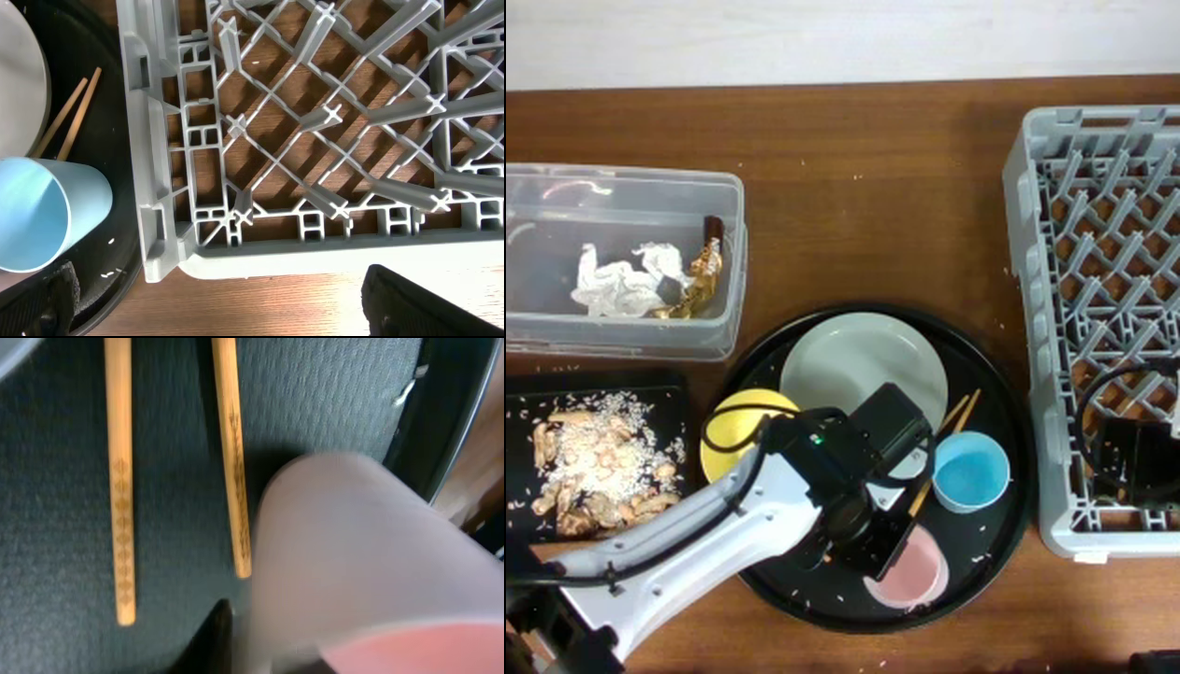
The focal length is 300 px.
How far would my fingertips travel in a straight line to get to the rack at pixel (296, 140) in inches? Leave out the unit.
Answer: 7.3
